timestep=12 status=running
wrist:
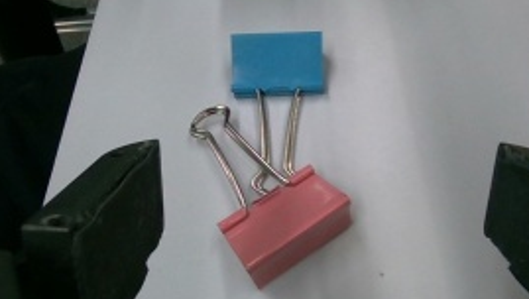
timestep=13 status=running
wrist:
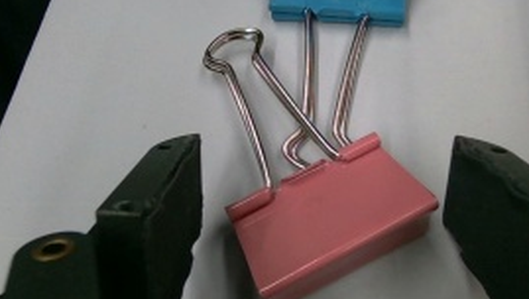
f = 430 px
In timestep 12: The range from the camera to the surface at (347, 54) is 8.1 in.
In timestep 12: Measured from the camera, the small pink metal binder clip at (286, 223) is 5.8 in away.
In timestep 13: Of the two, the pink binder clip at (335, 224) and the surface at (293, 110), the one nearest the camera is the pink binder clip at (335, 224).
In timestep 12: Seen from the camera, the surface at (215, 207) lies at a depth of 6.7 in.
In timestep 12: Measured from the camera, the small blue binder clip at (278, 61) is 7.4 in away.
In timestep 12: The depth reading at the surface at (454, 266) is 5.8 in.
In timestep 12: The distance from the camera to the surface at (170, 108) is 7.9 in.
